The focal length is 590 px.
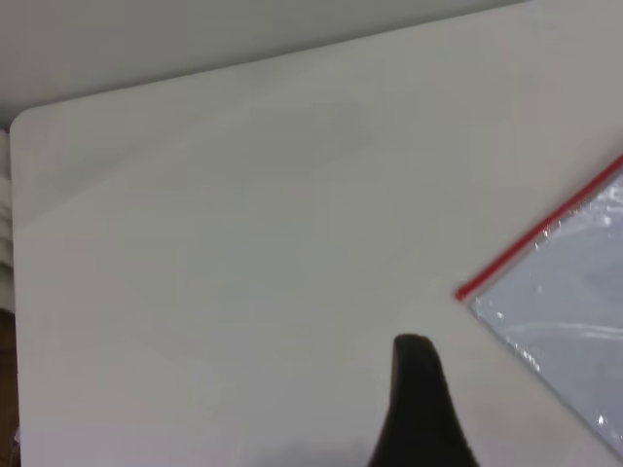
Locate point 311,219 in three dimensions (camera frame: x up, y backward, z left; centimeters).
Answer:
(2.5, -69.2, 0.7)

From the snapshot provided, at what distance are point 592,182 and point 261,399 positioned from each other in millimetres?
442

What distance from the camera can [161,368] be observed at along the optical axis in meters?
0.647

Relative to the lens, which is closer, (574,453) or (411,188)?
(574,453)

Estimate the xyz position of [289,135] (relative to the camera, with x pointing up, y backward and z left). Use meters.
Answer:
(0.128, -0.728, 0.035)

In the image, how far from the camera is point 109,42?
26.98 inches

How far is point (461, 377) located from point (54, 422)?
1.413 feet

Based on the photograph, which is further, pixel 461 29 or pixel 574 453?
pixel 461 29

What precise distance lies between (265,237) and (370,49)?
0.923ft

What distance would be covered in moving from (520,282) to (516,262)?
23mm

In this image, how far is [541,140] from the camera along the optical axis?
27.76 inches

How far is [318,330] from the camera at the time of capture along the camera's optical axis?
25.58 inches

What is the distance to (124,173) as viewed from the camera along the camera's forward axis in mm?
725

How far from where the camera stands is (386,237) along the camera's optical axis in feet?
2.228

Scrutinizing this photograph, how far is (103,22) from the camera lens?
0.655 meters

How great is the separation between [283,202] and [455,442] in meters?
0.621

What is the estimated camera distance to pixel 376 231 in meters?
0.683

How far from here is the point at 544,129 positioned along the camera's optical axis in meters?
0.709

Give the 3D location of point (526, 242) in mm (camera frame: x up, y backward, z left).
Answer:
(-2, -666, -231)

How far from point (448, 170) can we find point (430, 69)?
5.46 inches

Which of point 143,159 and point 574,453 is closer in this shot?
point 574,453
